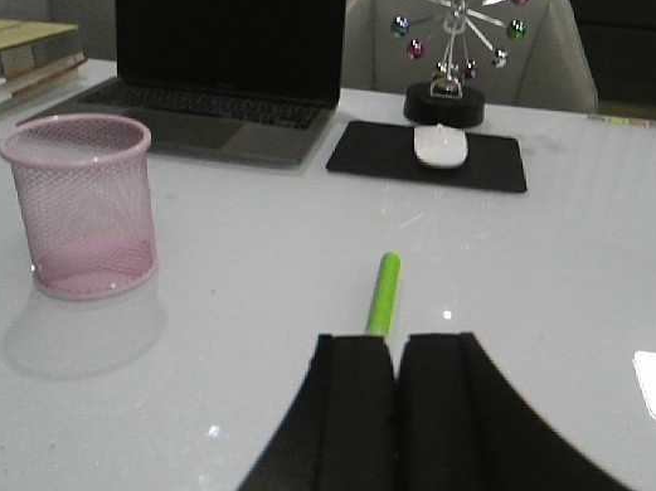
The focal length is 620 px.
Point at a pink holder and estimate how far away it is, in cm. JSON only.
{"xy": [78, 165], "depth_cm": 37.4}
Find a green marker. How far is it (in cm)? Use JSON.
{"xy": [380, 316], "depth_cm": 40.7}
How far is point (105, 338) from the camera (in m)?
0.387
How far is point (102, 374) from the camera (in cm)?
36.0
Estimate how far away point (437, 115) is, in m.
0.777
